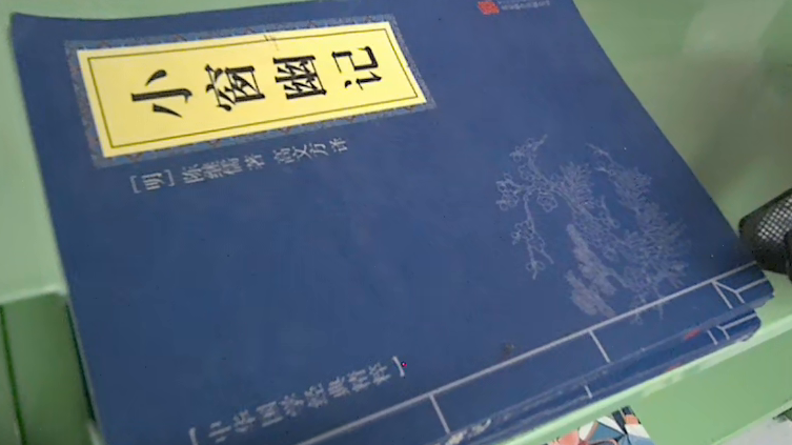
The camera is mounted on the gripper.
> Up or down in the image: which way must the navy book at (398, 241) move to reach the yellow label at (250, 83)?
Up
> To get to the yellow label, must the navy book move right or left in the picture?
Left
